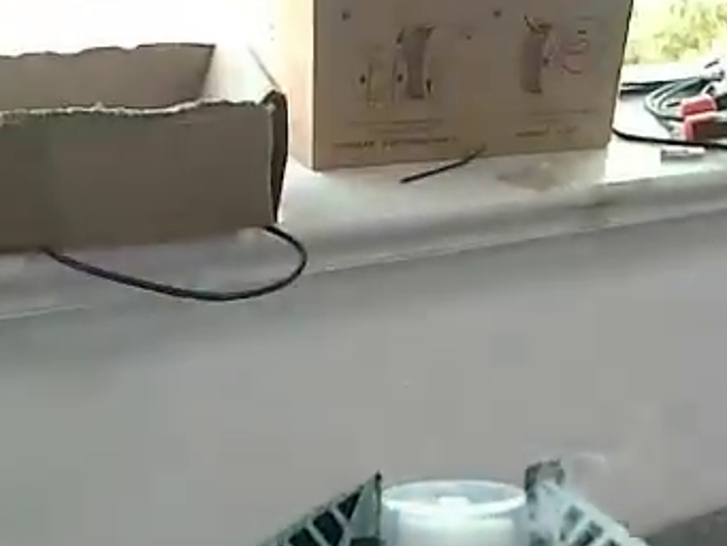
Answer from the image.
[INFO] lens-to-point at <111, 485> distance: 18.2 inches
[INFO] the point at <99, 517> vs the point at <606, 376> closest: the point at <99, 517>
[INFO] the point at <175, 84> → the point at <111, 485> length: 7.5 inches
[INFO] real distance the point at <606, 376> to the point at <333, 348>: 7.6 inches
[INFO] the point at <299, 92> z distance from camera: 19.3 inches
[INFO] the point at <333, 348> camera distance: 19.5 inches
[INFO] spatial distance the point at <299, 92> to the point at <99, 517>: 9.0 inches
